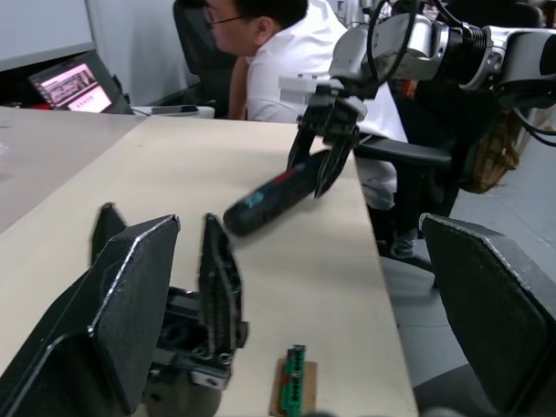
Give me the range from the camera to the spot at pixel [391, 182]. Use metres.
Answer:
0.934 m
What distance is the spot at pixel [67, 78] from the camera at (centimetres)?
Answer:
90.5 cm
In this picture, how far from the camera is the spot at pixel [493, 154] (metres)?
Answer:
1.014 m
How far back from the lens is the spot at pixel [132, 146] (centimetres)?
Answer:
57.6 cm
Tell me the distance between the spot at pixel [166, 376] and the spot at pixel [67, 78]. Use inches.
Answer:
38.2 in
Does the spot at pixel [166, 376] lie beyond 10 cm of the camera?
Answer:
yes
